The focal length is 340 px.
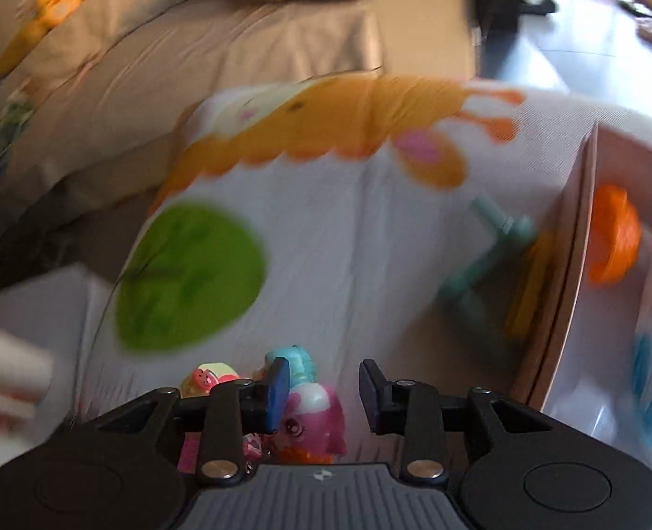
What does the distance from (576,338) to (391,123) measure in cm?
20.9

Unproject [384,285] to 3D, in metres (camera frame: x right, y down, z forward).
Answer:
(0.036, 0.012, 0.213)

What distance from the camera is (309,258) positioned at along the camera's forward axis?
0.236 meters

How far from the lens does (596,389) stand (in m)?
0.143

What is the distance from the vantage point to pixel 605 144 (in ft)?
0.465

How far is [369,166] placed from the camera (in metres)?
0.253

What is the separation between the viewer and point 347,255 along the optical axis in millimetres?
229

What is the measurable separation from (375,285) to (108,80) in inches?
41.49

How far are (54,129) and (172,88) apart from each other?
0.561 metres

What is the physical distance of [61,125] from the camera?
0.832 metres

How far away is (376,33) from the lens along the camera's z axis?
2.025 feet

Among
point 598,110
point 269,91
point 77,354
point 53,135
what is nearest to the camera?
point 598,110

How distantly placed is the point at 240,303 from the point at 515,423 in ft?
0.651

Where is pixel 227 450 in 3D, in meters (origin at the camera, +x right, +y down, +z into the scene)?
(-0.019, 0.036, 0.060)

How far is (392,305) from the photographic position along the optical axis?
20.7 cm

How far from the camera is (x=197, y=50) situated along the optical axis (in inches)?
26.60

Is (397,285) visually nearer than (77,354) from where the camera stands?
Yes

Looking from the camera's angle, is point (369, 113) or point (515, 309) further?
point (369, 113)

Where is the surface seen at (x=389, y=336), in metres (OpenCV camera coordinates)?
(0.037, 0.042, 0.199)

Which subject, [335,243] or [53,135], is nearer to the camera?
[335,243]

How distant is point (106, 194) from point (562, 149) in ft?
4.277

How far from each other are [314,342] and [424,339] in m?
0.066

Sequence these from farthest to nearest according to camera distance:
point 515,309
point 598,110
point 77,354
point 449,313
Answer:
point 77,354 → point 598,110 → point 449,313 → point 515,309
